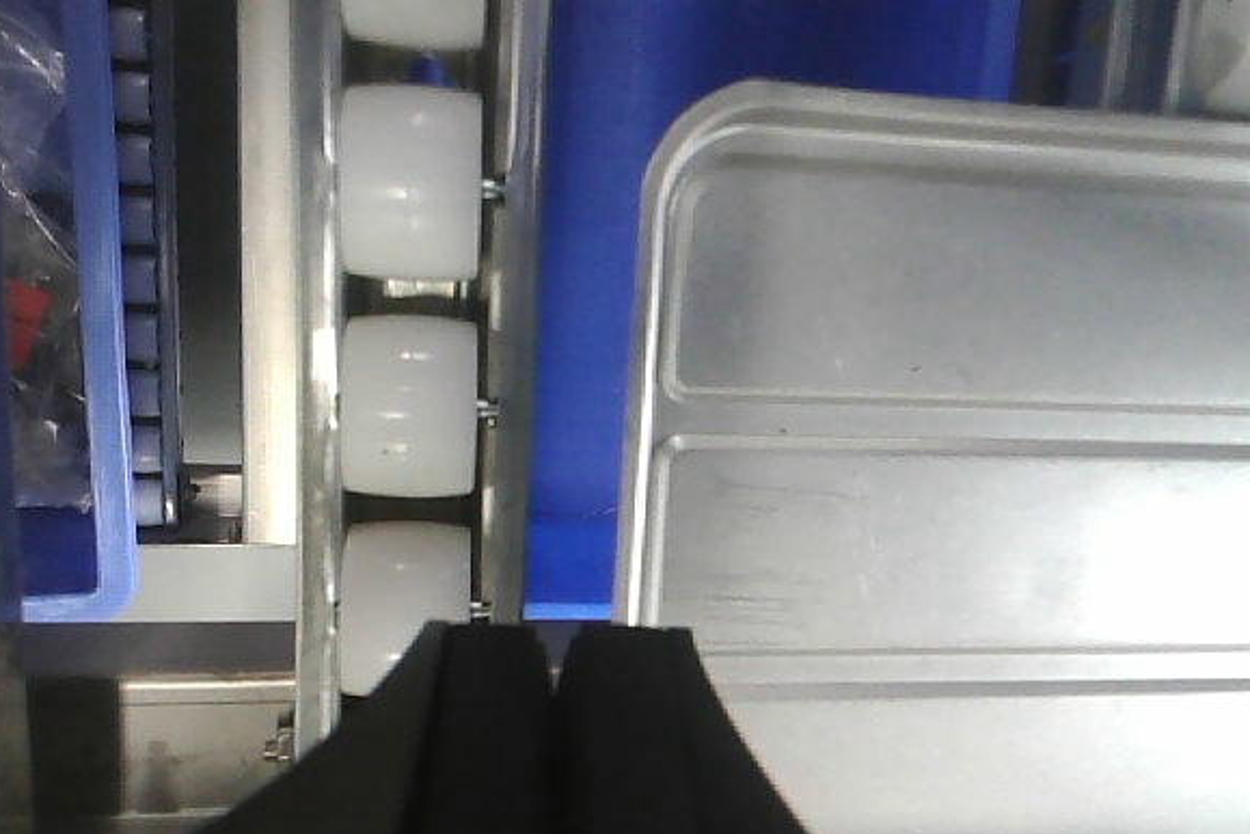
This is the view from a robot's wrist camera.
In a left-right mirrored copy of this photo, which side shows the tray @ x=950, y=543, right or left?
left

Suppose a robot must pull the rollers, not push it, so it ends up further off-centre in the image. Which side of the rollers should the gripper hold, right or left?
left

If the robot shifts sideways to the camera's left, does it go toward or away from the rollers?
toward

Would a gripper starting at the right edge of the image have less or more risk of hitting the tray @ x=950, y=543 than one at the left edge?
more

